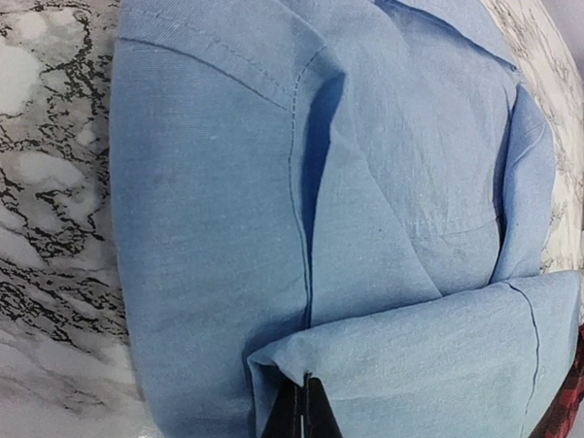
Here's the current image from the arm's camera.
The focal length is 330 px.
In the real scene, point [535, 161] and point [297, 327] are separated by 196 mm, point to point.
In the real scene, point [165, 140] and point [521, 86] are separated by 241 mm, point to point.
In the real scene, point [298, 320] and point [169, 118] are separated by 73 mm, point to point.
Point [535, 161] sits 179 mm from the camera.
